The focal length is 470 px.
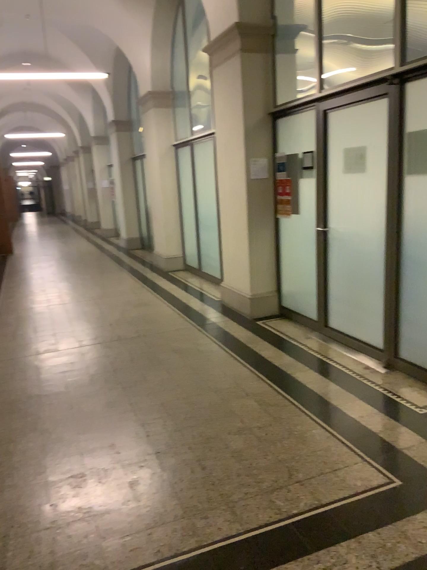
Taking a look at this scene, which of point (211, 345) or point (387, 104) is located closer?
point (387, 104)

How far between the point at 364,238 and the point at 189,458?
2177 mm

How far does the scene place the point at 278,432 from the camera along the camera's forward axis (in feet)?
9.48

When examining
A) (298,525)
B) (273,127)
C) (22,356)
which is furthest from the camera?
(273,127)

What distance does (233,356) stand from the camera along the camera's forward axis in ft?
13.7

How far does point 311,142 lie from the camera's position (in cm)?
422

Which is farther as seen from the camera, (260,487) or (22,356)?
(22,356)

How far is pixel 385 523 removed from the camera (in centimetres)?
210

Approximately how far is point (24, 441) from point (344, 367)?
2380mm

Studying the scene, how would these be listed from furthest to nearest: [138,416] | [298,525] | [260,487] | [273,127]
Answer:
[273,127] → [138,416] → [260,487] → [298,525]

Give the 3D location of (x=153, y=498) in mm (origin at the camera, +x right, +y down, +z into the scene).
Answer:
(-291, 1084, 2338)

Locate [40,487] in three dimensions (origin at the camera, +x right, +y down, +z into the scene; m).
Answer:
(-0.90, 1.09, 2.47)

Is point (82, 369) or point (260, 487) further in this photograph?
point (82, 369)

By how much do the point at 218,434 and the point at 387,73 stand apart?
2.68 m

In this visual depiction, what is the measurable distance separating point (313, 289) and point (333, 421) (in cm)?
173

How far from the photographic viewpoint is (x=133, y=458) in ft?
8.80

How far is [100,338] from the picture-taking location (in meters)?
4.79

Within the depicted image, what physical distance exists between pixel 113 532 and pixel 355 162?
10.0 ft

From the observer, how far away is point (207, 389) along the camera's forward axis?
3533 millimetres

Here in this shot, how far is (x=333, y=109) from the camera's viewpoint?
3.89 meters

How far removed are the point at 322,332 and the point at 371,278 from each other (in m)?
0.93

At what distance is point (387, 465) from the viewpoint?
97.8 inches

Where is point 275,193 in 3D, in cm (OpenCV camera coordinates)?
(65, -88, 489)
